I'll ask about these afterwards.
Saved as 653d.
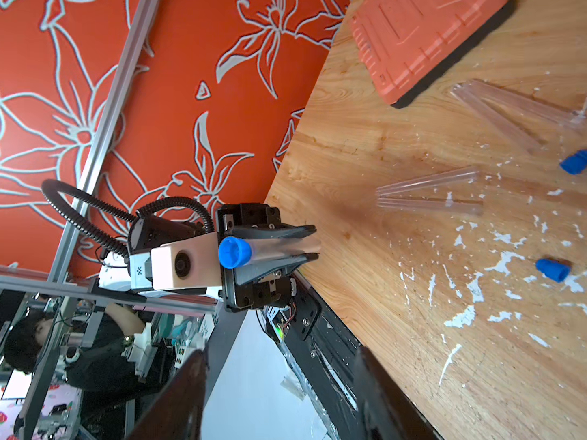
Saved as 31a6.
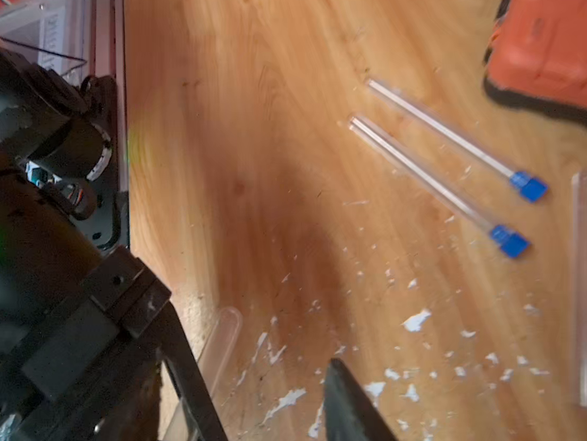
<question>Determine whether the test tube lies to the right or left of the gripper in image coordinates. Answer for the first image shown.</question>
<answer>right</answer>
